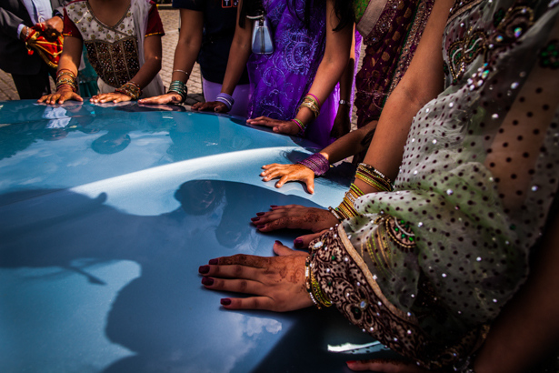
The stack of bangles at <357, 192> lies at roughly 51 centimeters from the camera.
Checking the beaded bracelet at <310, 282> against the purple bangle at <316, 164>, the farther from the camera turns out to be the purple bangle.
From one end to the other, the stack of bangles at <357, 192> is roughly 9 centimeters.
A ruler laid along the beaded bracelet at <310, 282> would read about 6 centimeters.
